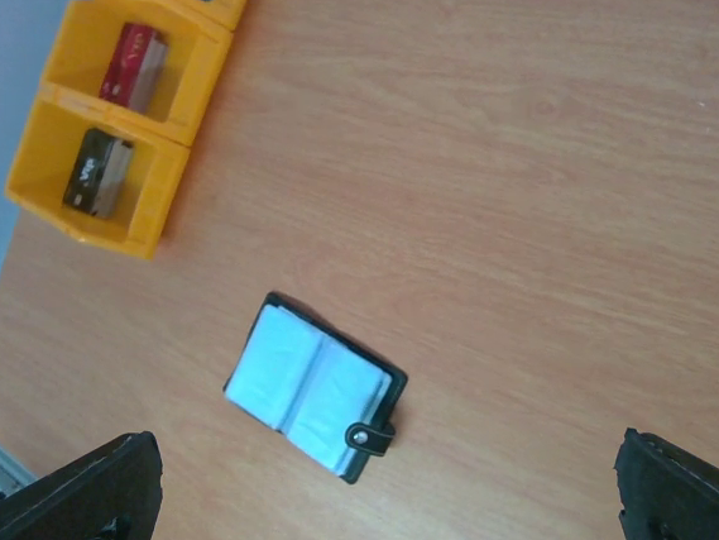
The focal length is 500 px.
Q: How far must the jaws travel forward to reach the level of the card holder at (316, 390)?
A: 26.9 cm.
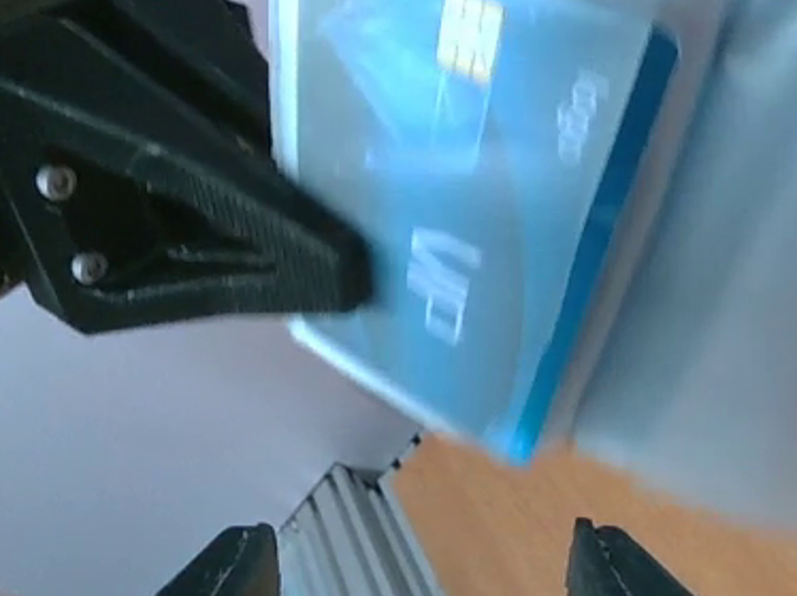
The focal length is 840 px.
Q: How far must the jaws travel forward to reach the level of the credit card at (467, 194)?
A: 4.2 cm.
